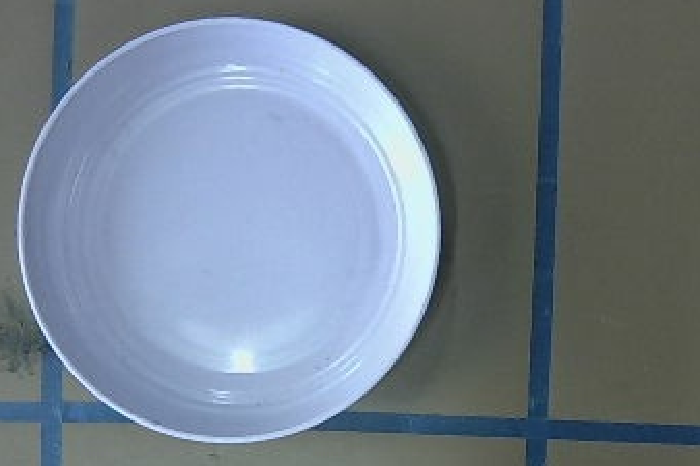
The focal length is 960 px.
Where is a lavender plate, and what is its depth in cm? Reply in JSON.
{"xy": [228, 230], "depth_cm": 46.7}
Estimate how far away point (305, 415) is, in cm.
44.7
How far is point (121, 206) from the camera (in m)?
0.466
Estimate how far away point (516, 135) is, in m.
0.466
